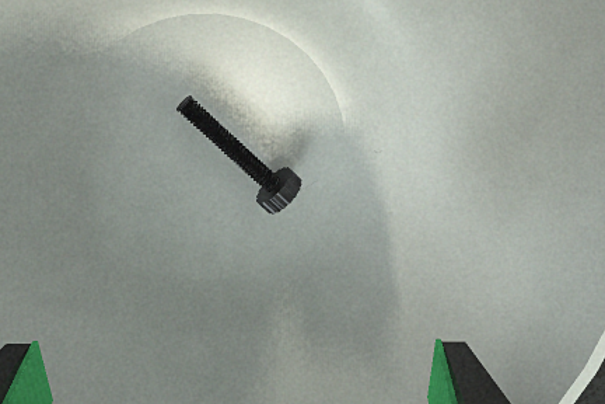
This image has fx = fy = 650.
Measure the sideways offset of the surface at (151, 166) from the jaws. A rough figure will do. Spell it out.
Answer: left by two centimetres
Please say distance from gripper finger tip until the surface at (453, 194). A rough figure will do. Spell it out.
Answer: six centimetres
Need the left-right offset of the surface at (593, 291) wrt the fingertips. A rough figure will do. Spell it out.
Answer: right by six centimetres
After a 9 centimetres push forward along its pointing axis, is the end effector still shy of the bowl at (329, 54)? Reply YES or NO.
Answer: NO
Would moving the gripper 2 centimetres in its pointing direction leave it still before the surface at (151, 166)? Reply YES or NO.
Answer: YES
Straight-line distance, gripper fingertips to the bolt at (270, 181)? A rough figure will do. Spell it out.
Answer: four centimetres
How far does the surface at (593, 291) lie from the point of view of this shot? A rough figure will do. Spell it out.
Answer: twelve centimetres
